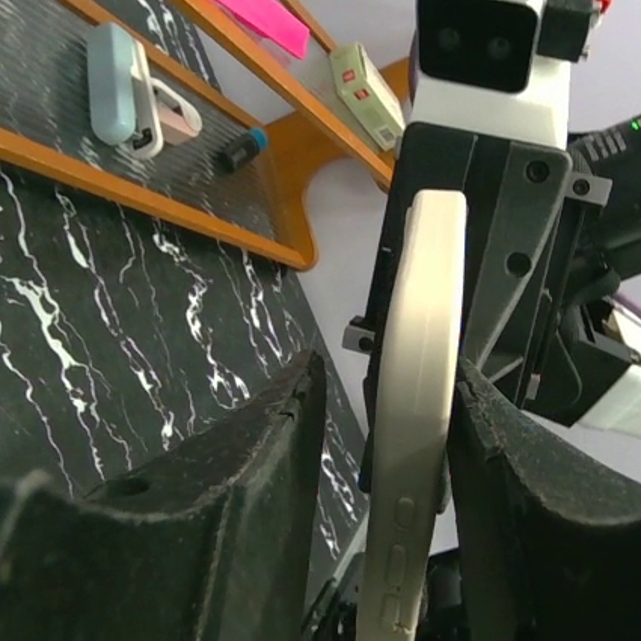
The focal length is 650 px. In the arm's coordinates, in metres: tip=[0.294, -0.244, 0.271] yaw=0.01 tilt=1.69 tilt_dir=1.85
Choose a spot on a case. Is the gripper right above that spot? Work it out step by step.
Case: at (421, 370)
Where the gripper would land: left of the picture
Error right in the picture: about -0.016 m (measured parallel to the ground, though from here the point appears right of the landing spot)
Error up in the picture: about -0.027 m
Picture right, in the arm's axes = (cos(yaw), sin(yaw)) = (cos(0.01), sin(0.01)) = (1.000, 0.010)
Picture up, in the arm's axes = (-sin(yaw), cos(yaw)) = (-0.010, 1.000)
Move = error right * picture right + error up * picture up = -0.016 * (1.000, 0.010) + (-0.027) * (-0.010, 1.000) = (-0.016, -0.027) m
Goal = tip + move = (0.294, -0.244) + (-0.016, -0.027) = (0.278, -0.271) m
Length of the move = sqrt((-0.016)^2 + (-0.027)^2) = 0.031 m
Lined up (within 0.02 m)? 0.031 >= 0.02, so no
